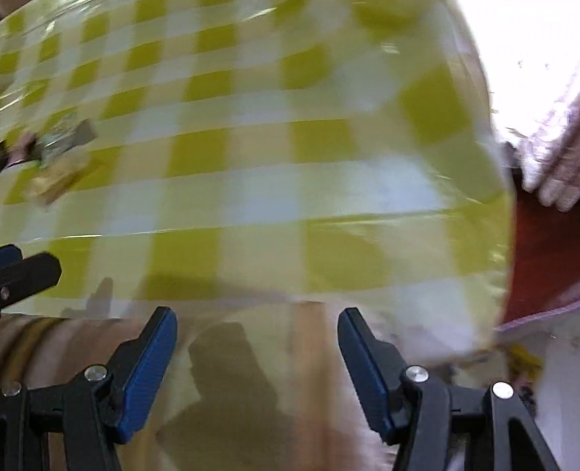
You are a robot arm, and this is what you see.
Q1. Camera distance of the surface at (x=170, y=283) in centimeters? Leave out the unit.
A1. 20.6

Q2. What distance separates the surface at (x=412, y=329) from the camera in centimeters? Leave out the unit.
A2. 18.5

Q3. I need to know: is the surface at (x=29, y=81) nearer the camera than the surface at (x=239, y=203) is? (Y/N)
A3. N

Q4. dist the surface at (x=412, y=329) to the surface at (x=410, y=123) in centimeters? Leave out the unit.
A4. 16.8

Q5. Work out how far the surface at (x=292, y=2) is from the camera's viewpoint. Use centimeters. Leave out the unit.
A5. 32.3

Q6. How much further from the lens than the surface at (x=196, y=379) is the surface at (x=410, y=123) in centimeters? Leave out the unit.
A6. 12.6

